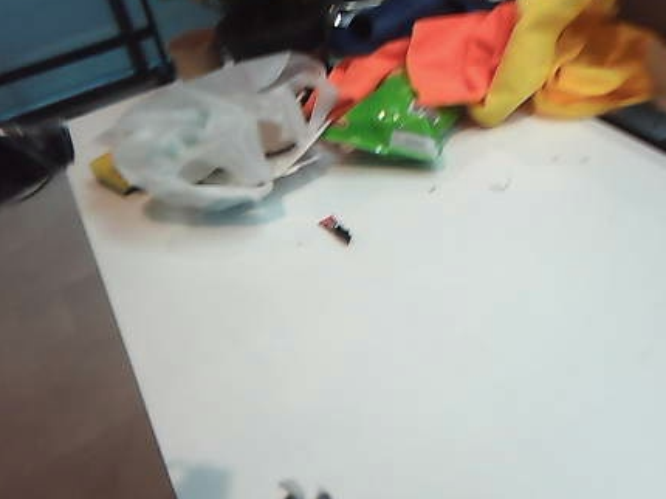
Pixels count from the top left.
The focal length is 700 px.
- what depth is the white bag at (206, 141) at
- 29.4in.
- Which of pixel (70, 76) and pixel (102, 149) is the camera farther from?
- Pixel (70, 76).
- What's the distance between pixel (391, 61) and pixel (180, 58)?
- 12.7in.
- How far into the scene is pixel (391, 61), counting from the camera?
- 32.8in.
